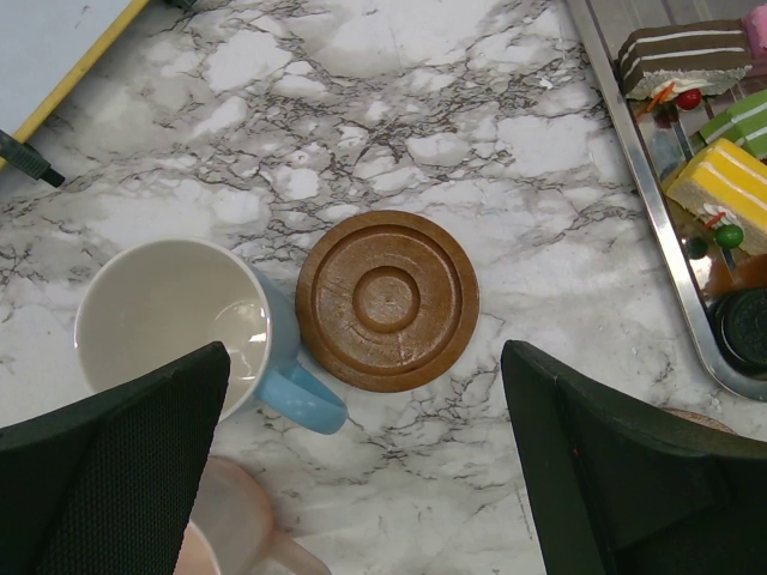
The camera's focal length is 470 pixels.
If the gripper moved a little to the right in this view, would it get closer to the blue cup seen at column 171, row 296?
no
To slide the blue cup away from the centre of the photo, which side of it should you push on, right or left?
right
